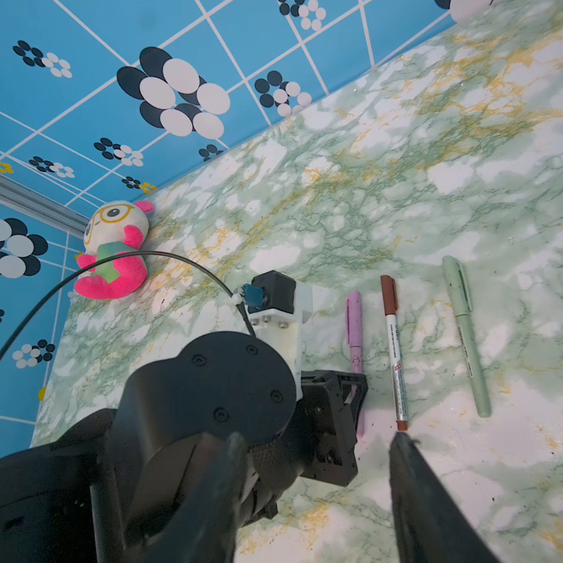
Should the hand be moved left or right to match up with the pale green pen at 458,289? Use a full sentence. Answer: To bring the tool in line with the pale green pen at 458,289, nudge it right.
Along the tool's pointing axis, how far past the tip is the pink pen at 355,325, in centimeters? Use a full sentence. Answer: Ignoring sideways offset, the pink pen at 355,325 is ahead of the fingertips along the approach axis by 21.6 centimeters.
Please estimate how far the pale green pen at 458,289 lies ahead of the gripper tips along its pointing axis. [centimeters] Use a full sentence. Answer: Along where the gripper points, the separation between its tips and the pale green pen at 458,289 is 19.6 centimeters.
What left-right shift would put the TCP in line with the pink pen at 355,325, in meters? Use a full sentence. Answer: The lateral move that lines the hand up with the pink pen at 355,325 is 0.045 meters to the right.
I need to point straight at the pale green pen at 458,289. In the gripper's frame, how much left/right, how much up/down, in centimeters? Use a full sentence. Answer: To line the gripper up with the pale green pen at 458,289 in its own frame, it should move 13.5 centimeters to the right and 6.6 centimeters down.
